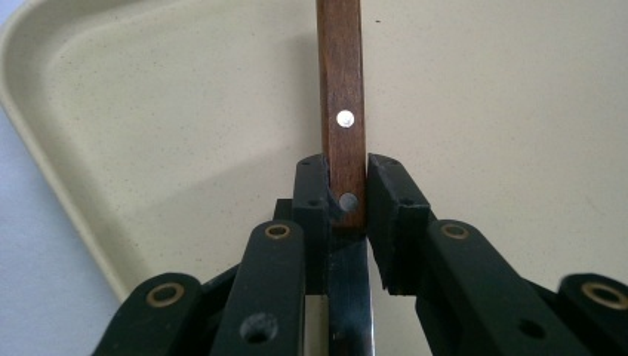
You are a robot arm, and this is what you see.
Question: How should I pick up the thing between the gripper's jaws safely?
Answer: Hold it by the handle, away from the blade.

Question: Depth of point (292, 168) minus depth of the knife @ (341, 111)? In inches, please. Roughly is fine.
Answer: 1

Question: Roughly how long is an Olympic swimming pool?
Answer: 50 metres.

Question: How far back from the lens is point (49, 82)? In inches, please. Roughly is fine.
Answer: 4

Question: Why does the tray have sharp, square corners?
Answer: It doesn't; the visible corner is rounded.

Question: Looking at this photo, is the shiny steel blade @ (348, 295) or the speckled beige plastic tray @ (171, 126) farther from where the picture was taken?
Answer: speckled beige plastic tray

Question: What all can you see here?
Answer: A knife with a wooden handle, a beige speckled tray, a pale bluish surface and the black gripper jaws.

